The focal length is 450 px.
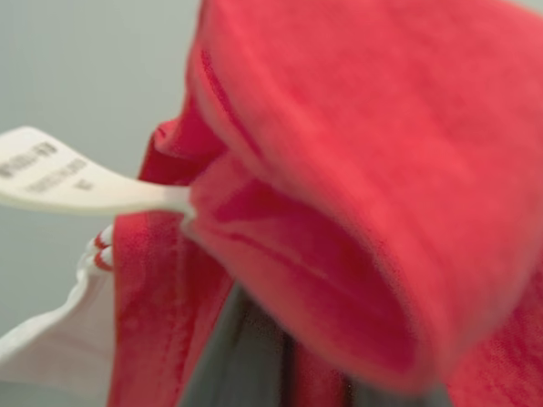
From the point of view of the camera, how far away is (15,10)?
44.9cm

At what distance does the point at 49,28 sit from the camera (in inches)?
18.52

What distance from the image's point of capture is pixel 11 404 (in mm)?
651

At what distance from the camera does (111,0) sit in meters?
0.479

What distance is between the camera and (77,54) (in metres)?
0.494
